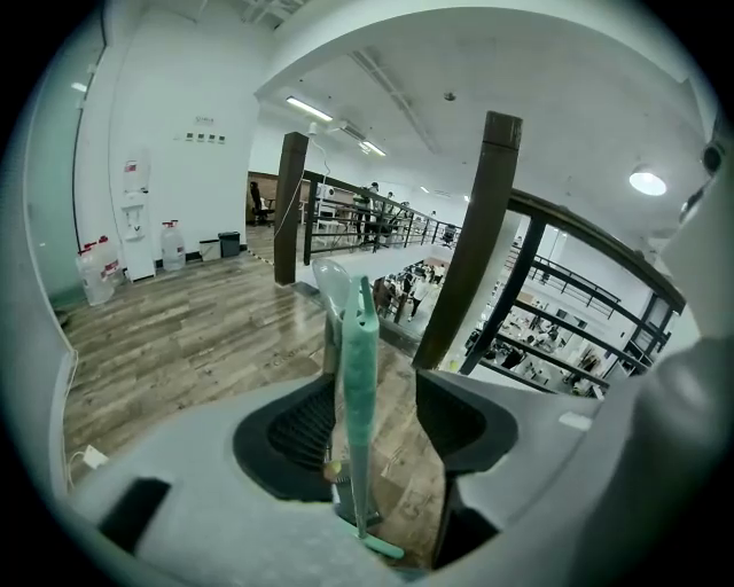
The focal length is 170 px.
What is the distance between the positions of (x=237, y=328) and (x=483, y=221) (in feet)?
4.622

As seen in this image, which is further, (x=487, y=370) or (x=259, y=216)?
(x=259, y=216)

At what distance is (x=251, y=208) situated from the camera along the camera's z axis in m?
3.810

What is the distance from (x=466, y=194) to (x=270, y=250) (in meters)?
5.461

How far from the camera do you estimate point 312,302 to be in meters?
1.373

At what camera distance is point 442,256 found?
579.3 cm

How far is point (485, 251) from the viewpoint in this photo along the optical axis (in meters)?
0.600

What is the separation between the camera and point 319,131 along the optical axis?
145.49 inches

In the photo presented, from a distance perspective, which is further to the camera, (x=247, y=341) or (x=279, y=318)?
(x=279, y=318)

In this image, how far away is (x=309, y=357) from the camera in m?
0.877

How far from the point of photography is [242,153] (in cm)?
156.0

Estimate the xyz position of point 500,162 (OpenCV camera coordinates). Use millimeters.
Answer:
(473, -463, 466)

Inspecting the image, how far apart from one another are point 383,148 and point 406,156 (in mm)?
821

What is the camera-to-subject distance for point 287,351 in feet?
2.864

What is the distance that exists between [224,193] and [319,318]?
2079 mm

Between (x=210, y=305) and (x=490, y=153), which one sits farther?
(x=210, y=305)

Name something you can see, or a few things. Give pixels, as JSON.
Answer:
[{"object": "pale see-through handle", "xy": [332, 291]}]

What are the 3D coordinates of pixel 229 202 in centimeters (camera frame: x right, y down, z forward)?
(-183.4, -110.4, 173.3)
